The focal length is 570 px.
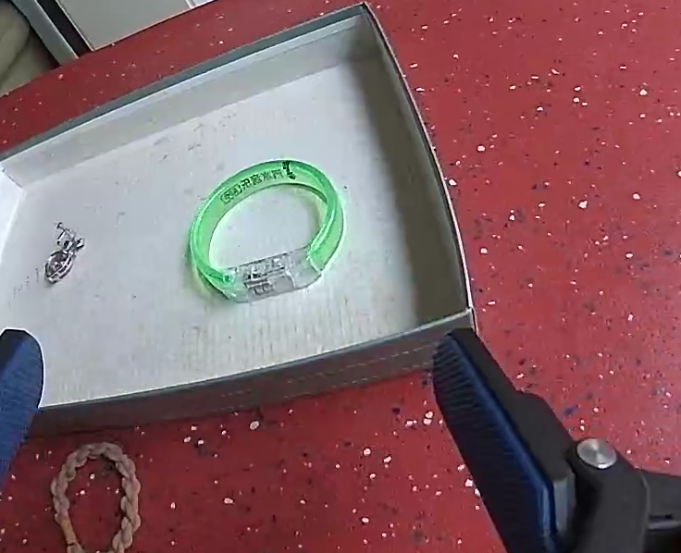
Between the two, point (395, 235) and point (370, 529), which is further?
point (395, 235)

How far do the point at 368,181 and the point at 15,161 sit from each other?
0.26 meters

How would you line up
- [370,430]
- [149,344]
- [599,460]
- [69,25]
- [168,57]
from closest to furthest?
[599,460]
[370,430]
[149,344]
[168,57]
[69,25]

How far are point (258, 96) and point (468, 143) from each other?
0.14m

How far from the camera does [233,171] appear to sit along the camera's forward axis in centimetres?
30.6

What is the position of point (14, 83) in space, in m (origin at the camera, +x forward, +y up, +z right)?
(0.949, 0.373, -0.643)

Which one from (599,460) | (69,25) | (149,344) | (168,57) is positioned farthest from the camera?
(69,25)

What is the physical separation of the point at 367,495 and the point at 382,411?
1.30 inches

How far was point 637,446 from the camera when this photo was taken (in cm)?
17.4

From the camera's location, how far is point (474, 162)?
0.26 meters

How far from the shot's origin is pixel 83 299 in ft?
0.94

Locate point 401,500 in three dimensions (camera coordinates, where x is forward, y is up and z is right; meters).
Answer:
(0.192, -0.080, 0.024)

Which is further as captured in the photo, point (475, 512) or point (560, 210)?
point (560, 210)

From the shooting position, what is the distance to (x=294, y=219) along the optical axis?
275 millimetres

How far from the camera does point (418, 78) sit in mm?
305

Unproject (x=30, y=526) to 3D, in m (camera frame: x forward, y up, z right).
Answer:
(0.222, -0.125, -0.137)

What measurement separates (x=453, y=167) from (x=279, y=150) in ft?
0.32

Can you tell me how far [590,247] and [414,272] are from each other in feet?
0.25

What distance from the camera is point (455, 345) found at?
0.11 meters

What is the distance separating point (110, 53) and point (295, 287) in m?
0.35

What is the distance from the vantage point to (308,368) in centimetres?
19.7

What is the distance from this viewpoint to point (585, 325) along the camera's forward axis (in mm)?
204
